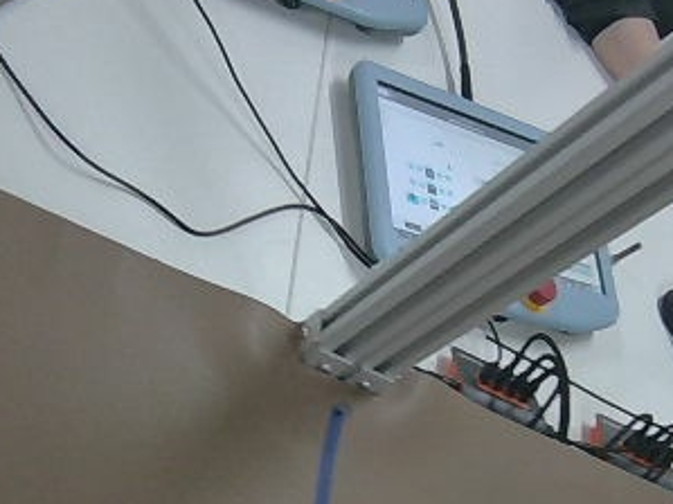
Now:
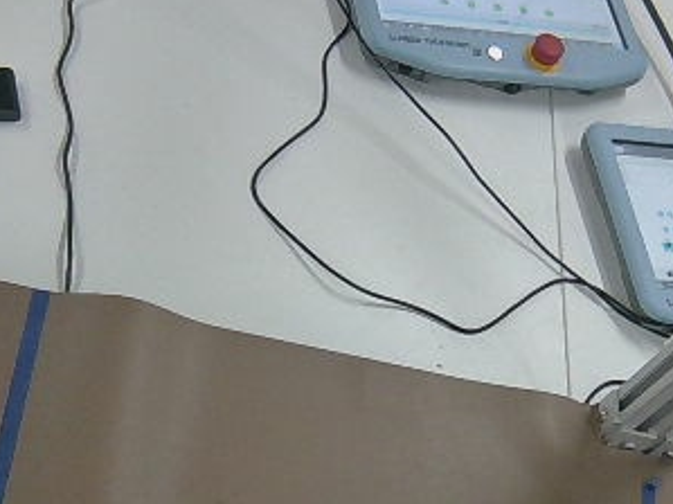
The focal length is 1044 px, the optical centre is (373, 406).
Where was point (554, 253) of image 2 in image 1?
[300, 177]
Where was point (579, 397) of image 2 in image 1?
[293, 317]
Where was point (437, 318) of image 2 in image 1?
[164, 211]
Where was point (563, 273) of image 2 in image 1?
[304, 199]
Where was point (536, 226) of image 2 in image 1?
[287, 146]
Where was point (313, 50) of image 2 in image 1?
out of view
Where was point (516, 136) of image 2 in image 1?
[285, 52]
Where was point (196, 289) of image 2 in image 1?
out of view
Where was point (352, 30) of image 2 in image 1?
out of view
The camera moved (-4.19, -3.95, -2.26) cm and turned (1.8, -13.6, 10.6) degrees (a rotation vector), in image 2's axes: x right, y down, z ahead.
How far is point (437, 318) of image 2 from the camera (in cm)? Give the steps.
In image 1: (164, 211)
Lens distortion: small
Without the rotation = (164, 211) rotated by (-1.8, 13.6, -10.6) degrees = (385, 267)
Shift in x = 385 - 437 = -52 px
Pixels from centre = 385 - 373 = 12 px
Depth = (focal length × move right - pixels from centre × move ahead) / shift = (1044 × (-4.19) - 12 × (-2.26)) / (-52) = (-4374.36 - (-27.12)) / (-52) = -4347.24 / (-52) = 83.6 cm
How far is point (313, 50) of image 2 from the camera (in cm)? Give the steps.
In image 1: out of view, so can't triangulate
Estimated depth ≈ 93.5 cm
